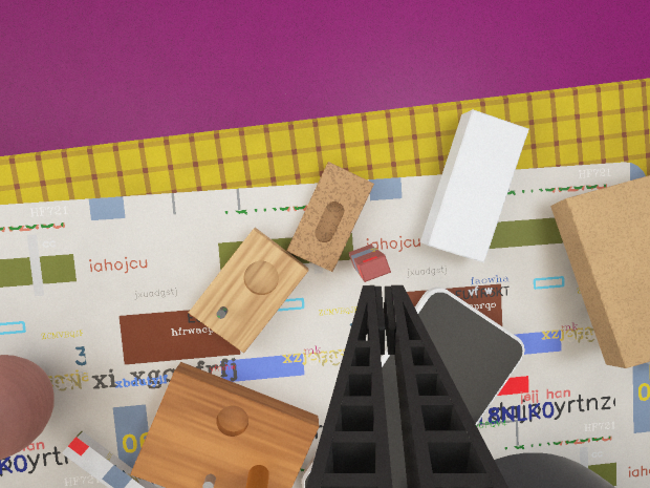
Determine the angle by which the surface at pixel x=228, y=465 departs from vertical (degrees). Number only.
90
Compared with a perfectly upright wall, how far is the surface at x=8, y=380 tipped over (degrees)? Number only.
27
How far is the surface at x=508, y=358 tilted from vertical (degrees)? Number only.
90
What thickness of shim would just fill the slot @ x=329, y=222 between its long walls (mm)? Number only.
12
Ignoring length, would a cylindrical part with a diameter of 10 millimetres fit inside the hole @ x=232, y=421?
Yes.
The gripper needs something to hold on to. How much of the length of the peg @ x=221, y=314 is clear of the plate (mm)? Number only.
9
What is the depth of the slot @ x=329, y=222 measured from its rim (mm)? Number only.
6
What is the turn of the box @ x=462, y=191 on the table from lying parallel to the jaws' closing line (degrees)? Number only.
71
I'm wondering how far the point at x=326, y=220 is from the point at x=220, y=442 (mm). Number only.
150
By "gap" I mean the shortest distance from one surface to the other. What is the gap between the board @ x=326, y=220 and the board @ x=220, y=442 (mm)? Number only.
91
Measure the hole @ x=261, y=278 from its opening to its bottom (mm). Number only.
5
